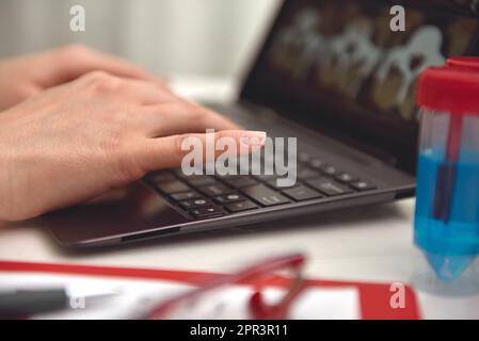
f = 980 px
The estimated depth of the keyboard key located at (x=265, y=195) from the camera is 20 in.
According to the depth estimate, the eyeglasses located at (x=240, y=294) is 17 in from the camera.
